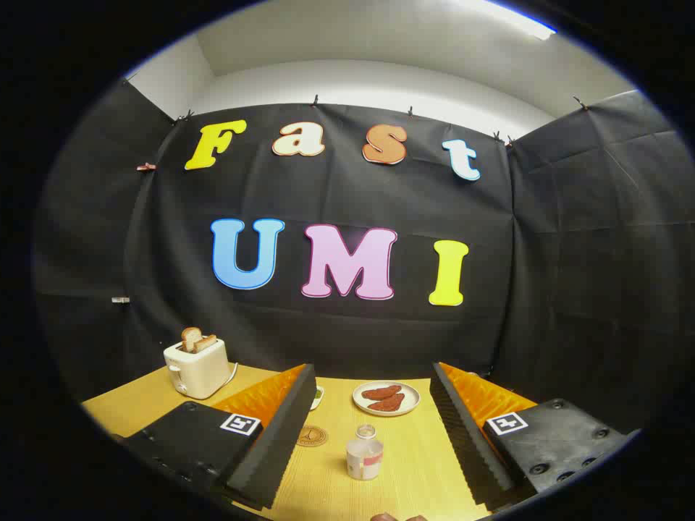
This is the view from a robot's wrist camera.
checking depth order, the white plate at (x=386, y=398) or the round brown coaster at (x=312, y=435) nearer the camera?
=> round brown coaster
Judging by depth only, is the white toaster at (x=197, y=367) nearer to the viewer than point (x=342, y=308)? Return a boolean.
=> True
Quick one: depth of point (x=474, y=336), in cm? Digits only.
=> 82.3
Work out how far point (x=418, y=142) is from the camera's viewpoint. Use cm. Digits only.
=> 90.5
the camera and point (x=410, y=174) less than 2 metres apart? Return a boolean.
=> True
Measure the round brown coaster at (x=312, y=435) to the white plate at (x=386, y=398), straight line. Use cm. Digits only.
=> 25.0
